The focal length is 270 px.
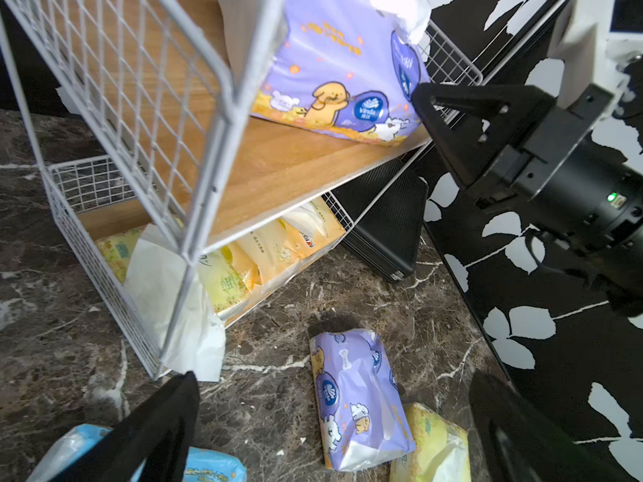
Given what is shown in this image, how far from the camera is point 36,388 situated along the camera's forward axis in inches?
9.83

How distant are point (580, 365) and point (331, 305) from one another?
54.0cm

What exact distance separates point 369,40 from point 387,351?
0.41 metres

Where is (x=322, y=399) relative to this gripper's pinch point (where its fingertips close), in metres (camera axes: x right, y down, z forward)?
(-0.005, 0.130, 0.236)

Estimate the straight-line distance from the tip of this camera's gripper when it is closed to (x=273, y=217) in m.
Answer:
0.09

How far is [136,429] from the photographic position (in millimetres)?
74

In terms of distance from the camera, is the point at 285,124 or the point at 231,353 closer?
the point at 285,124

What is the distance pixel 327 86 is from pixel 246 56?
102mm

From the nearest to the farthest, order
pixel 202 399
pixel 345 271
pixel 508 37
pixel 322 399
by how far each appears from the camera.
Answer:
pixel 202 399 < pixel 322 399 < pixel 345 271 < pixel 508 37

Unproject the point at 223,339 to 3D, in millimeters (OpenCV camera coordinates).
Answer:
(-96, 90, 276)

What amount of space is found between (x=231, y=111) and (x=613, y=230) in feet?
0.69

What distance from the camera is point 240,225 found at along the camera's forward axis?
13.3cm

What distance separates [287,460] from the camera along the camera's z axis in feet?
1.01

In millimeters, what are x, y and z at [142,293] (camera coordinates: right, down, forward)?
(-156, 43, 249)

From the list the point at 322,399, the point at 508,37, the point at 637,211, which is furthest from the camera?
the point at 508,37

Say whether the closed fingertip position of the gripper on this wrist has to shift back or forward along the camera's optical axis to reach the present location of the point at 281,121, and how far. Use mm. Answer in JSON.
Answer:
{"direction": "forward", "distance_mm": 71}

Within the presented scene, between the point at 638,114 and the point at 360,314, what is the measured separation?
0.58m

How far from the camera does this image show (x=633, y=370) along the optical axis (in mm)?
464

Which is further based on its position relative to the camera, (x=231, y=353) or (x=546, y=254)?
(x=546, y=254)

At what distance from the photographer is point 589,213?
0.15m

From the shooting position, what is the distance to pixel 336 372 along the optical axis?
0.33m

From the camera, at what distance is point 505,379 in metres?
0.56

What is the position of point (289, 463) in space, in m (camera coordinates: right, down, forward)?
(-0.034, 0.230, 0.307)

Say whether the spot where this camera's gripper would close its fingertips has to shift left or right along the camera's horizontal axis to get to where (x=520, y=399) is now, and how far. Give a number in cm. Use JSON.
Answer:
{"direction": "right", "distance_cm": 4.9}

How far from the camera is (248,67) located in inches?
2.38

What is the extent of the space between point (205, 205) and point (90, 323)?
28.4 cm
